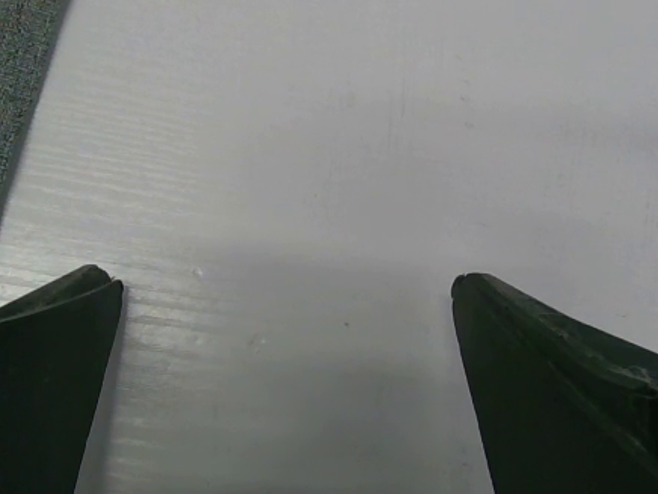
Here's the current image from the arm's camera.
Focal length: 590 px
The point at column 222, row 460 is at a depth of 147 mm.
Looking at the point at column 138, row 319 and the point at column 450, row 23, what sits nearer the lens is the point at column 138, row 319.
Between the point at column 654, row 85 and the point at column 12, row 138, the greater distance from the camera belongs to the point at column 654, row 85.
